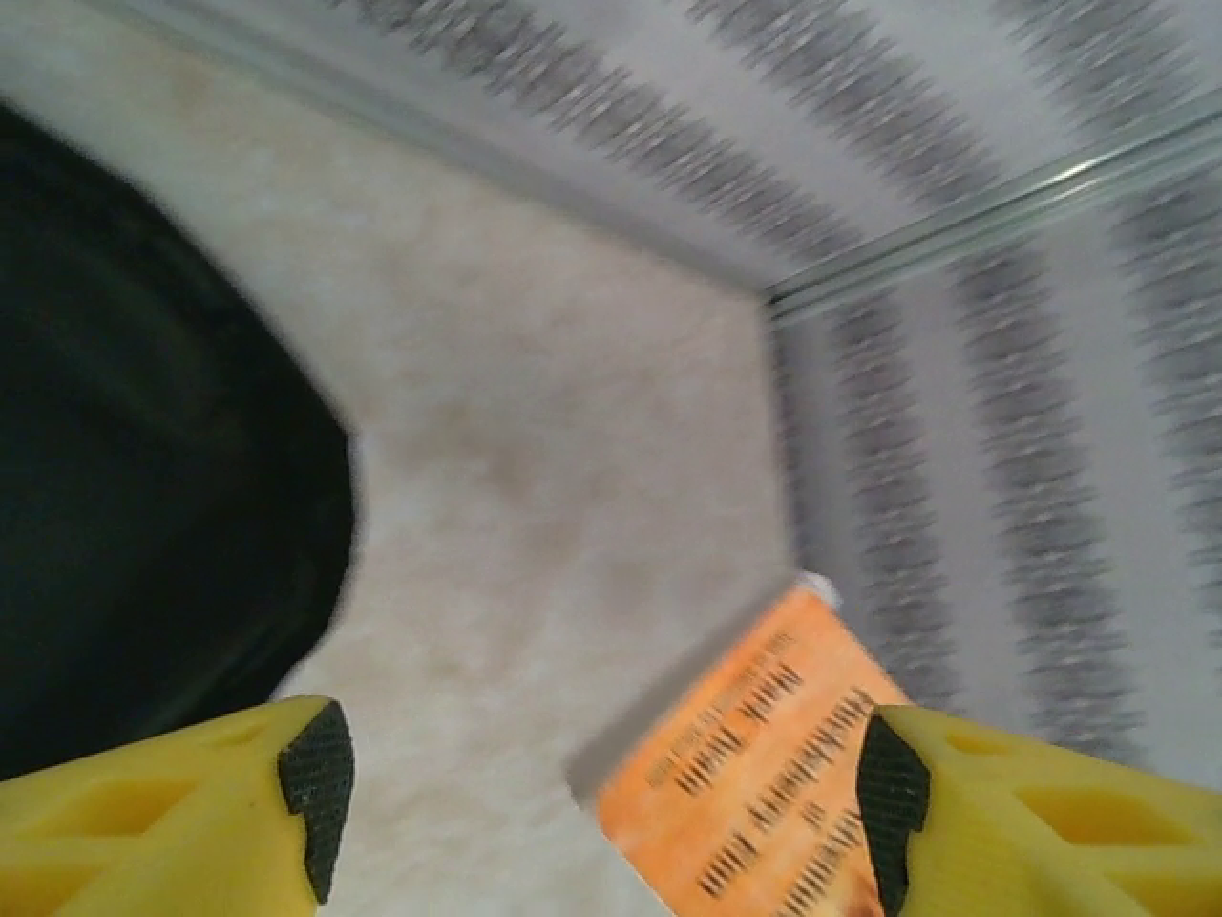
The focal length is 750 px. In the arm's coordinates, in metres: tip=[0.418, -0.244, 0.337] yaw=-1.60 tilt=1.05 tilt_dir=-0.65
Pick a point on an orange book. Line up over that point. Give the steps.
Orange book: at (728, 803)
Spot straight below the gripper: (124, 724)
Offset right in the image ~ 0.135 m
Offset up in the image ~ -0.021 m
Image right, in the arm's axes = (cos(yaw), sin(yaw)) = (cos(-1.60), sin(-1.60)) = (-0.029, -1.000)
Image up, in the arm's axes = (-sin(yaw), cos(yaw)) = (1.000, -0.029)
Move = offset right * image right + offset up * image up = 0.135 * (-0.029, -1.000) + (-0.021) * (1.000, -0.029) = (-0.025, -0.134) m
New position = tip + move = (0.418, -0.244) + (-0.025, -0.134) = (0.393, -0.378) m
Distance to move = sqrt((-0.025)**2 + (-0.134)**2) = 0.136 m
Already lined up (within 0.02 m)? 0.136 >= 0.02, so no
